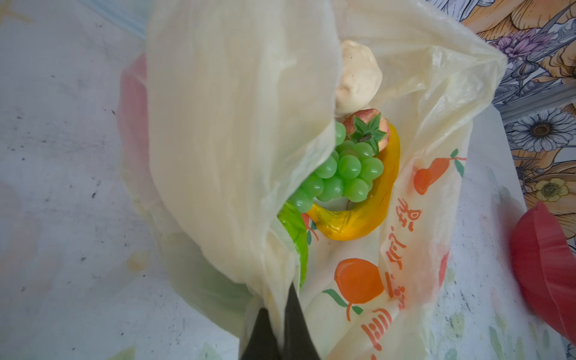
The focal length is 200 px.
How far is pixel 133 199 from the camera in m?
0.14

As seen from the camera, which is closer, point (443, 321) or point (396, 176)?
point (396, 176)

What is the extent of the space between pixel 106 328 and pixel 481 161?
66.9 centimetres

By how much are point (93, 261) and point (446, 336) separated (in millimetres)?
385

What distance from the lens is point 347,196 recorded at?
0.18m

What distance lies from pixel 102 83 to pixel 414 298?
274mm

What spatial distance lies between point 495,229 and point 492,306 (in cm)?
15.4

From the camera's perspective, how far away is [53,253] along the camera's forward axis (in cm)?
11.4

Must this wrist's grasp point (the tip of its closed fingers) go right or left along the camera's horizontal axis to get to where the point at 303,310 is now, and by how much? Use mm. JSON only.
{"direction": "right", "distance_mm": 19}

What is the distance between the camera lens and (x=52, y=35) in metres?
0.14

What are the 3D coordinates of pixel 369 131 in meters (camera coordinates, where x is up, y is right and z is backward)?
(0.039, 0.088, -0.201)

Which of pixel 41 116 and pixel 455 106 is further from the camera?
pixel 455 106

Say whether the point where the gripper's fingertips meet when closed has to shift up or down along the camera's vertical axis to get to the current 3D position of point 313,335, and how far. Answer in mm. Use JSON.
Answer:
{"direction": "down", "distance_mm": 59}

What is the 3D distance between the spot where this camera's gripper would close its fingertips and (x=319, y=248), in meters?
0.10

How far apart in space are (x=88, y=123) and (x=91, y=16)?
8.2 cm

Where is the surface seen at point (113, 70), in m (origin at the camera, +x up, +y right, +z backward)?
(0.071, -0.124, -0.150)

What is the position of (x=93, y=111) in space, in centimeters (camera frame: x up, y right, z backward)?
(4.0, -12.8, -13.8)

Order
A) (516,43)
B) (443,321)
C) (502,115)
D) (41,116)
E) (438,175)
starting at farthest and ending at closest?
(502,115) > (516,43) > (443,321) > (438,175) > (41,116)

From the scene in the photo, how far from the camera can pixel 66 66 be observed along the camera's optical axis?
0.14 m

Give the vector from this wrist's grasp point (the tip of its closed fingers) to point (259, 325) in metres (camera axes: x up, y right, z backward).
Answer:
(0.005, -0.006, 0.028)

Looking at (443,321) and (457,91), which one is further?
(443,321)

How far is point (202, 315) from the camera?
0.14 meters

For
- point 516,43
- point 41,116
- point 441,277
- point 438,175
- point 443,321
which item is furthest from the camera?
point 516,43

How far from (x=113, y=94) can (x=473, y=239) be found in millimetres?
531

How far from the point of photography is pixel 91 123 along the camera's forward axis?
136mm

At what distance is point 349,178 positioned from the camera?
0.17 m

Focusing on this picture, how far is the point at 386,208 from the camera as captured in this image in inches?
7.70
